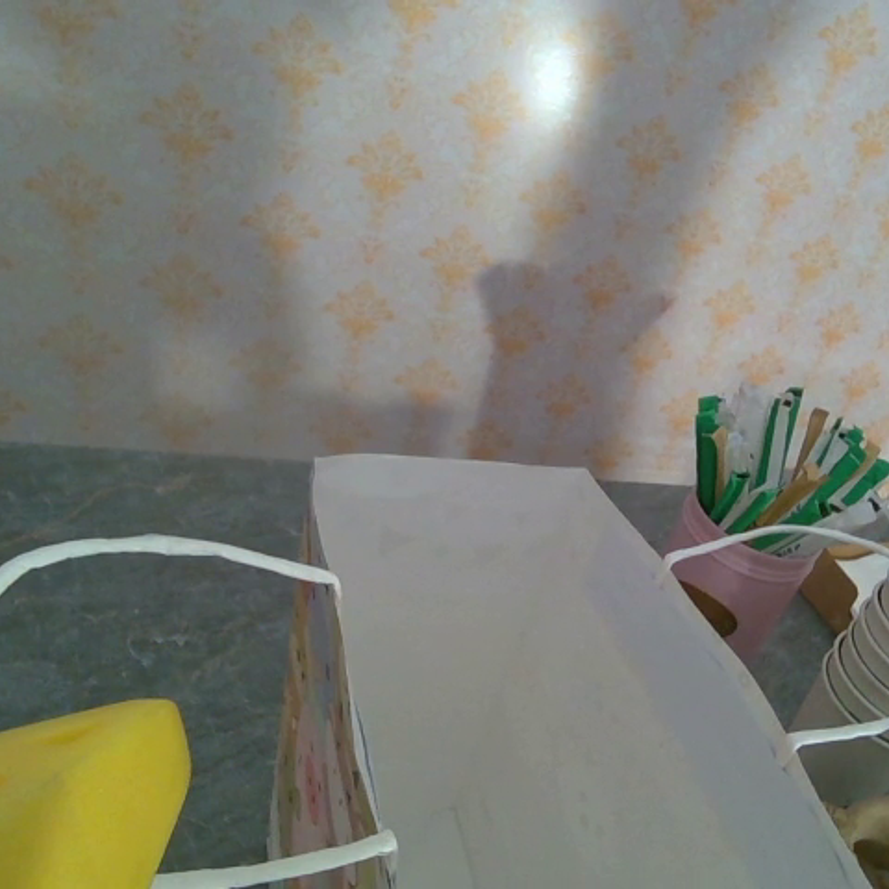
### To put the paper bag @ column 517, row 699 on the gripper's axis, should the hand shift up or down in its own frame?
down

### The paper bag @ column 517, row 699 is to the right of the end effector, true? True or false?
False.

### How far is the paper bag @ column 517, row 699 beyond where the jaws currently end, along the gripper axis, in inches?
8.1

